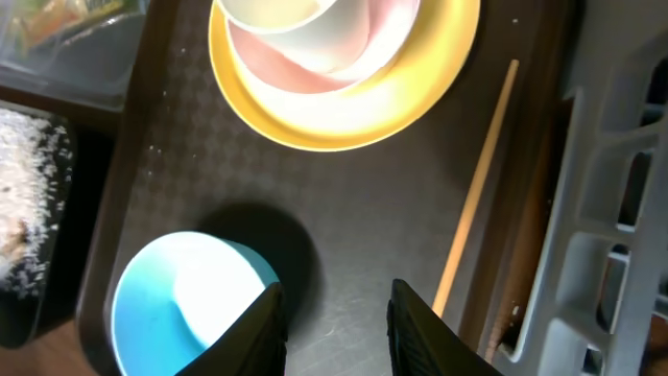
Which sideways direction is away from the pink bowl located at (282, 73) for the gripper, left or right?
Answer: right
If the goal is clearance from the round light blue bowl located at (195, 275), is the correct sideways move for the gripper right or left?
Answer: right
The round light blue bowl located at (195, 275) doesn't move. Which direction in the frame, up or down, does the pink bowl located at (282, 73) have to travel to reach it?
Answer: down
